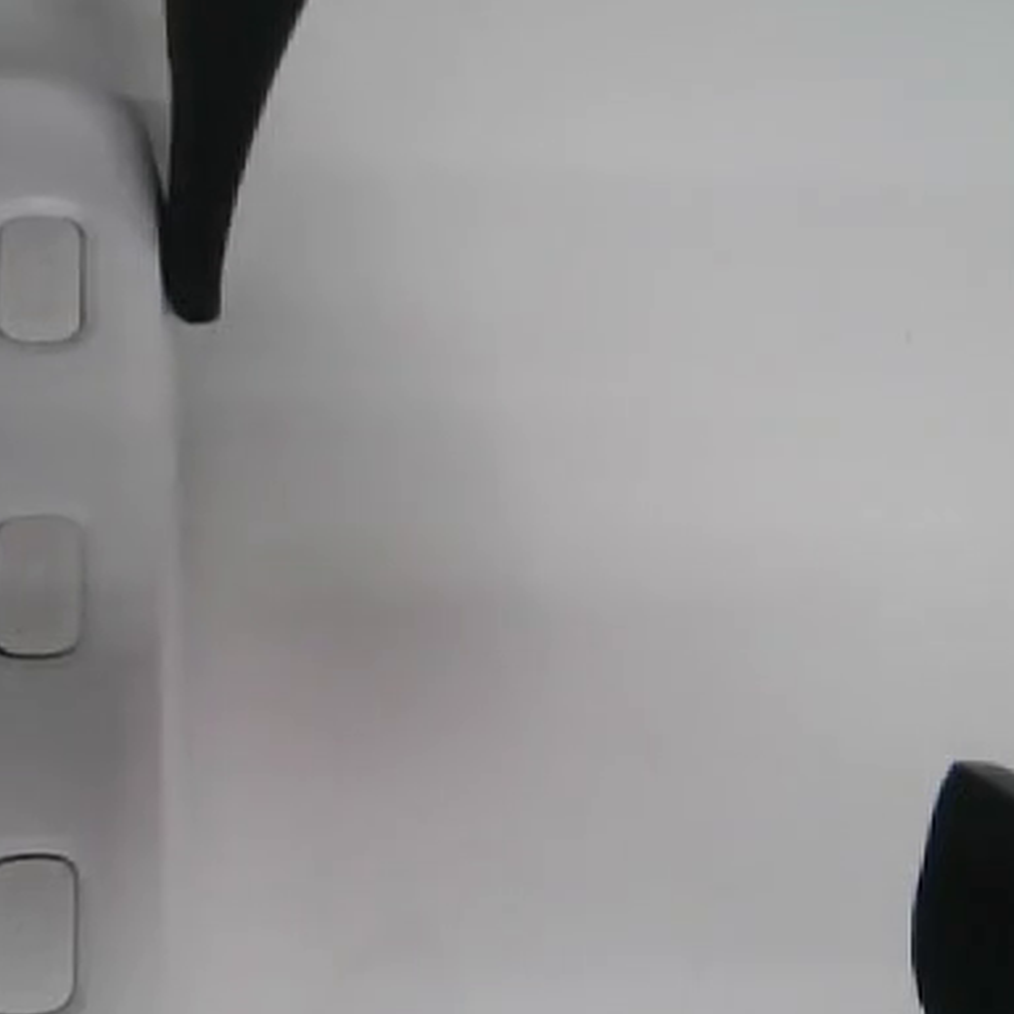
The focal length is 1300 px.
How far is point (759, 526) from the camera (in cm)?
20.4
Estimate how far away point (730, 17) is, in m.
0.22
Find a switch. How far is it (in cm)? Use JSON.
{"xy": [38, 574], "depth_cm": 16.6}
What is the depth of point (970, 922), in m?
0.11
